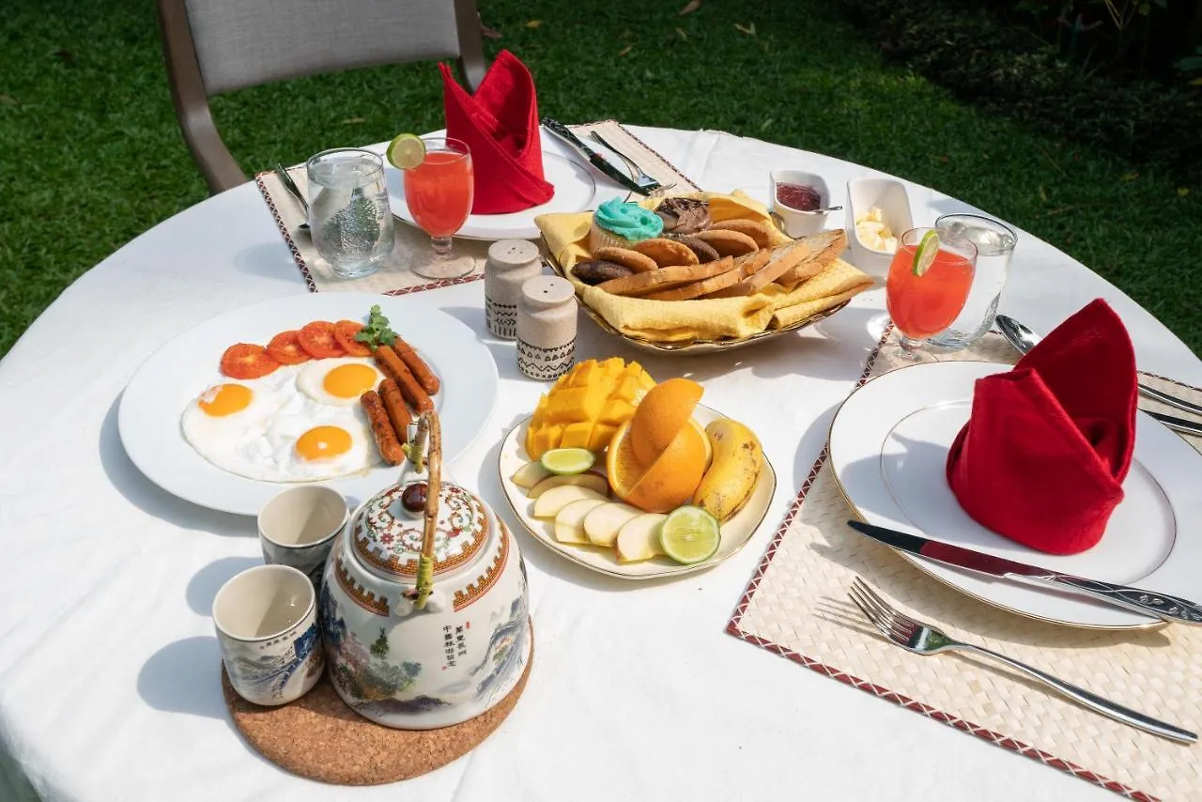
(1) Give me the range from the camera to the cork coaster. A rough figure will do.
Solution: 858 mm
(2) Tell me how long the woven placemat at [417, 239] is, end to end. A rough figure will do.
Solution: 382 mm
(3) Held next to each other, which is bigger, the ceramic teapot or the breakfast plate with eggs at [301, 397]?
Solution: the breakfast plate with eggs
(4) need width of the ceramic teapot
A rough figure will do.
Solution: 126 mm
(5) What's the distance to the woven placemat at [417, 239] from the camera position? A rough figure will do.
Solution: 1339 mm
